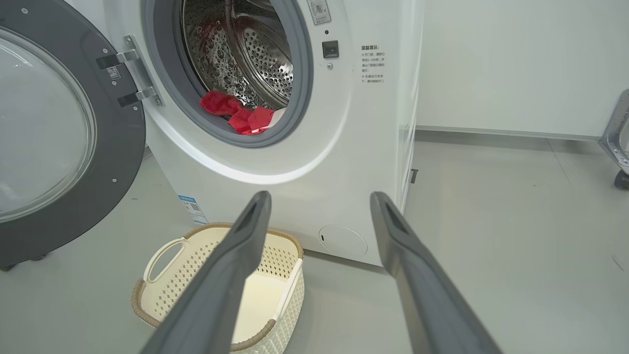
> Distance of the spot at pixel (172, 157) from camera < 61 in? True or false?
true
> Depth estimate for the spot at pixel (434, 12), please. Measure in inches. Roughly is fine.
about 33 in
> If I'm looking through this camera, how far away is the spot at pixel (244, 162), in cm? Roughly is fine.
about 57 cm
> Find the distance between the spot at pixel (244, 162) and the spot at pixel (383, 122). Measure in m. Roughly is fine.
about 0.32 m
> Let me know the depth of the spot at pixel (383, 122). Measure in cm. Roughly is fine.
about 39 cm
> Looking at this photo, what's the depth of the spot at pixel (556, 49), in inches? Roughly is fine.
about 30 in
